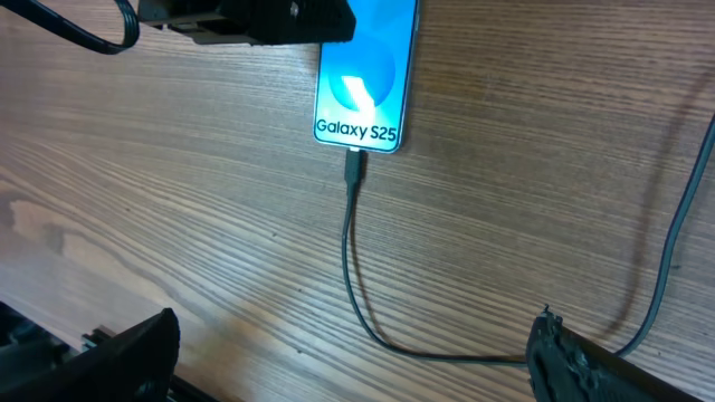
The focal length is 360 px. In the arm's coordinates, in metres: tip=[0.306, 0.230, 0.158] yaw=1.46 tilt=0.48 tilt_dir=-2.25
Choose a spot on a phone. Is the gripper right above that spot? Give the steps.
Phone: pixel (365, 65)
Where the gripper would land: (454, 211)
Offset right in the image ≈ -0.063 m
Offset up in the image ≈ 0.098 m
Image right, in the arm's axes = (cos(yaw), sin(yaw)) = (cos(1.46), sin(1.46)) = (0.111, 0.994)
Image up, in the arm's axes = (-sin(yaw), cos(yaw)) = (-0.994, 0.111)
Move = offset right × image right + offset up × image up = -0.063 × (0.111, 0.994) + 0.098 × (-0.994, 0.111) = (-0.104, -0.052) m
New position = tip + move = (0.306, 0.230) + (-0.104, -0.052) = (0.202, 0.178) m
Distance to move = √((-0.104)² + (-0.052)²) = 0.116 m
Lined up (within 0.02 m)? 0.116 ≥ 0.02, so no
